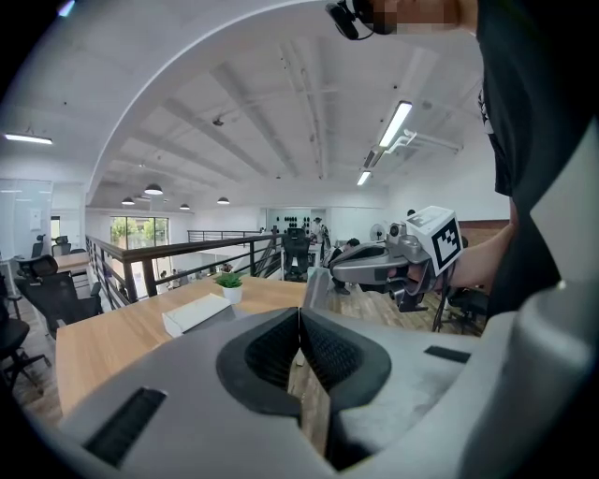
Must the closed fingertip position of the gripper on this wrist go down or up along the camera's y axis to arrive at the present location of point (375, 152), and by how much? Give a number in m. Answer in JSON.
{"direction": "up", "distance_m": 1.969}

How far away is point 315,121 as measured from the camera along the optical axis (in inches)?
97.65

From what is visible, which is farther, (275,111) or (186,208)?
(186,208)

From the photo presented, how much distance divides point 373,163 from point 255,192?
15.350ft

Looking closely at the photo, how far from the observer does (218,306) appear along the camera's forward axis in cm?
52.7

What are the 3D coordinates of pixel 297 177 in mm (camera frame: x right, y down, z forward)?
(-79, -2621, 5660)

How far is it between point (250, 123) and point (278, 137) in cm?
89.2

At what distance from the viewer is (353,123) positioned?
2.533m

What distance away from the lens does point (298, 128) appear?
2.984 meters

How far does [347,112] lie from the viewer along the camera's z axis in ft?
7.290

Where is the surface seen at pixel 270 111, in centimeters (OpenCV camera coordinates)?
(-60.2, -274.6, 239.7)

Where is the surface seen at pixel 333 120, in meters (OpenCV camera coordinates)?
(0.760, -2.625, 2.520)

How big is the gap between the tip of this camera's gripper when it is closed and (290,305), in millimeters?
676

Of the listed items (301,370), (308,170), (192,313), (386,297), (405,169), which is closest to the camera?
(192,313)

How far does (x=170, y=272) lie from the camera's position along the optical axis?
4.359 metres

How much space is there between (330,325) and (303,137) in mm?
4284

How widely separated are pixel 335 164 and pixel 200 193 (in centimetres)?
635.0

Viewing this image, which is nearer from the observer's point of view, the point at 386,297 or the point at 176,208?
the point at 386,297

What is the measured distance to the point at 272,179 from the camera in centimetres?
577.4

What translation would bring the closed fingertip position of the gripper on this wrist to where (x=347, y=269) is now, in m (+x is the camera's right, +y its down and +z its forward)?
(0.059, -0.011, 0.076)

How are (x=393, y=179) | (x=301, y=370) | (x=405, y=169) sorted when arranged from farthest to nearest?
(x=393, y=179), (x=405, y=169), (x=301, y=370)

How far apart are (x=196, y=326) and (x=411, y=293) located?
615 mm

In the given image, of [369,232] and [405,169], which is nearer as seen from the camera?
[405,169]

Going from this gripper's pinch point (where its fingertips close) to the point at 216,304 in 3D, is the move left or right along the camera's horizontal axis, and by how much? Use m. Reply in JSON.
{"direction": "left", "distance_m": 0.369}

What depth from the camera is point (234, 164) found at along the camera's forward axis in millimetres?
4655

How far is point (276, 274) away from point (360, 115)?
400.1cm

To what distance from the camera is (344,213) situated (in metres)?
5.426
